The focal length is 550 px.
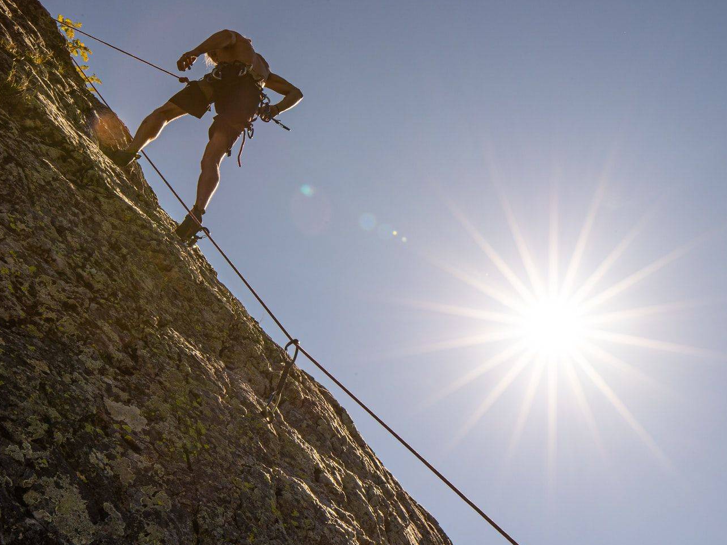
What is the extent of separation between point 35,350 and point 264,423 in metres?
1.75

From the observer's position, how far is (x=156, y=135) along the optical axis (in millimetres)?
6443

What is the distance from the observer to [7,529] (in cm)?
247

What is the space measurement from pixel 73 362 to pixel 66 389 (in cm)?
24

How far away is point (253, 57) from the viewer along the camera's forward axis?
6.76 meters

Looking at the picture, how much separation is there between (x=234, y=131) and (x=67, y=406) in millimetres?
4430

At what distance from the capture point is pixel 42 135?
4627 mm

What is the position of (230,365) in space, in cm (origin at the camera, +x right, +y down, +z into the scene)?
(-113, 79, 488)

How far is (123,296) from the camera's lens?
4.16 m

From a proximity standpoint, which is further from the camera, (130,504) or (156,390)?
(156,390)

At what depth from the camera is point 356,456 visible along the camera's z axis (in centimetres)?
546

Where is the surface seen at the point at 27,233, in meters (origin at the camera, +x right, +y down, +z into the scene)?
(-2.17, -0.26, 3.78)

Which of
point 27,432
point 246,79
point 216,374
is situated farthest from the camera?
point 246,79

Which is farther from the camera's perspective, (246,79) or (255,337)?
(246,79)

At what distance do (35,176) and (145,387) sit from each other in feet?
5.91

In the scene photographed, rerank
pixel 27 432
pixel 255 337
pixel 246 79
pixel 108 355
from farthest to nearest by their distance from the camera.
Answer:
pixel 246 79 > pixel 255 337 > pixel 108 355 > pixel 27 432

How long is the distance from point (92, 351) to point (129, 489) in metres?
0.96

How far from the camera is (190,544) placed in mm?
3046

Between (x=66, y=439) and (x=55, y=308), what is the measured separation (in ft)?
3.19

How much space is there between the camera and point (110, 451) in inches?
122

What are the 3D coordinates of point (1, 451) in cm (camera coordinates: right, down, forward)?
(-162, 80, 266)

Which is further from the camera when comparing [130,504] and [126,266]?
[126,266]

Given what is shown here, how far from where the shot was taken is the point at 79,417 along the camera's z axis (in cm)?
311
